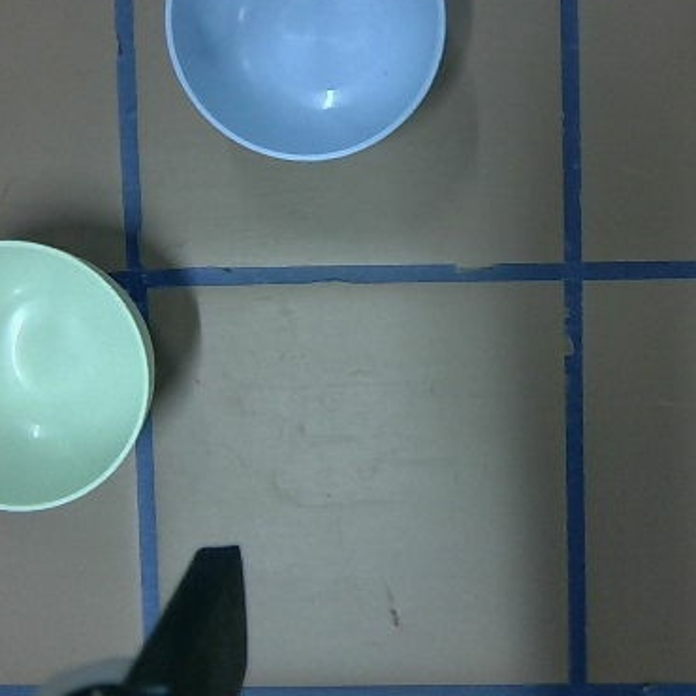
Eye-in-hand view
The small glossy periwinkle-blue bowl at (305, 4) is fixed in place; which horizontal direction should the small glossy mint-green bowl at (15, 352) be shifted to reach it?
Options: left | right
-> right
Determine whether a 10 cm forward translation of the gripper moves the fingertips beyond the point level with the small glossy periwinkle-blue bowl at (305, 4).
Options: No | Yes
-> No
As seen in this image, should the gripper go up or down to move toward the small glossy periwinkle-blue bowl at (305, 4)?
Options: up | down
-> up
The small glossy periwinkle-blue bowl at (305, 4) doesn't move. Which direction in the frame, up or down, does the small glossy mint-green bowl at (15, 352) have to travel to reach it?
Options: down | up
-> up
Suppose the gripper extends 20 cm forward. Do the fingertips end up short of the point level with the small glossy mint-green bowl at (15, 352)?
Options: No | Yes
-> Yes
